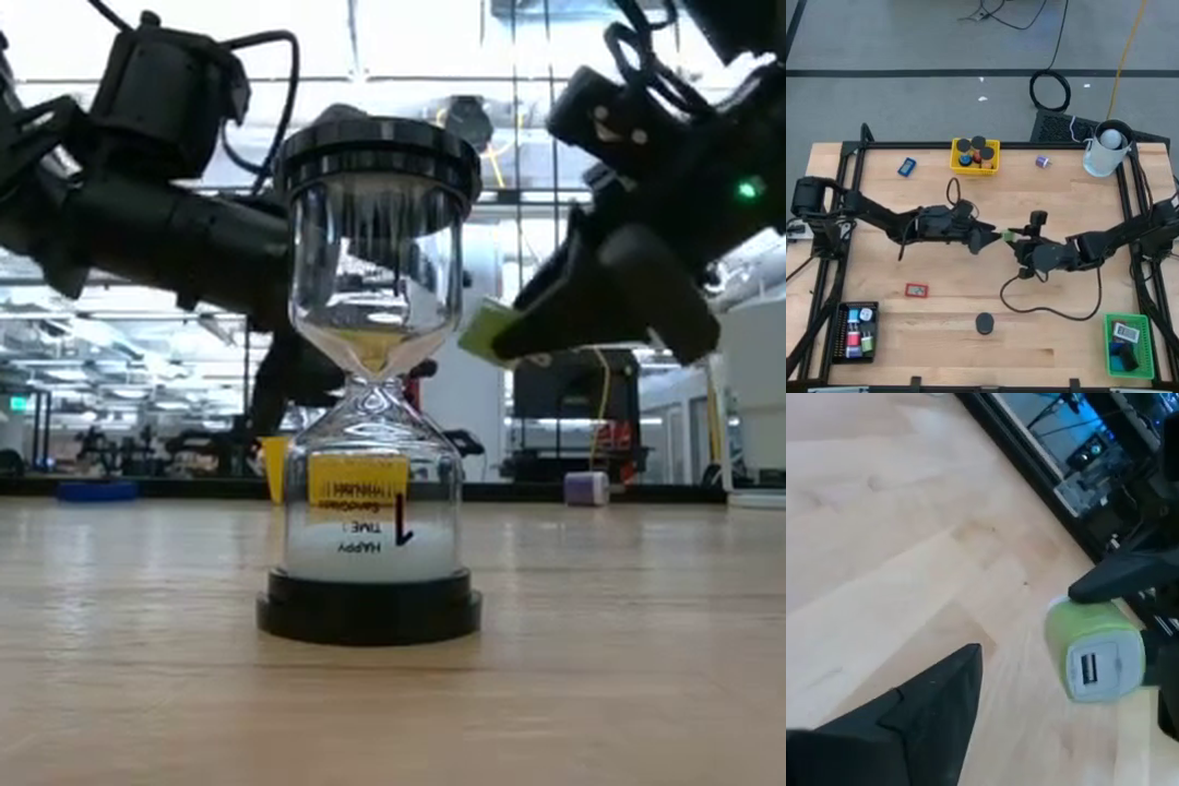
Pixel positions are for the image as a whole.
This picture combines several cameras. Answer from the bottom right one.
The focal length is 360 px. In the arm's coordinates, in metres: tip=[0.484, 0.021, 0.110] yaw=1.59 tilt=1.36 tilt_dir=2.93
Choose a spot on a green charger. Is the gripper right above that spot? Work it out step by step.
Green charger: at (1093, 646)
Where the gripper would land: (1068, 654)
Gap right in the image ~ 0.007 m
Gap up in the image ~ 0.005 m
Image right, in the arm's axes = (cos(yaw), sin(yaw)) = (cos(1.59), sin(1.59)) = (-0.019, 1.000)
Image up, in the arm's axes = (-sin(yaw), cos(yaw)) = (-1.000, -0.019)
Move = gap right * image right + gap up * image up = 0.007 * (-0.019, 1.000) + 0.005 * (-1.000, -0.019) = (-0.005, 0.007) m
New position = tip + move = (0.484, 0.021) + (-0.005, 0.007) = (0.479, 0.028) m
Distance to move = sqrt((-0.005)**2 + 0.007**2) = 0.009 m
Lined up (within 0.02 m)? 0.009 < 0.02, so yes
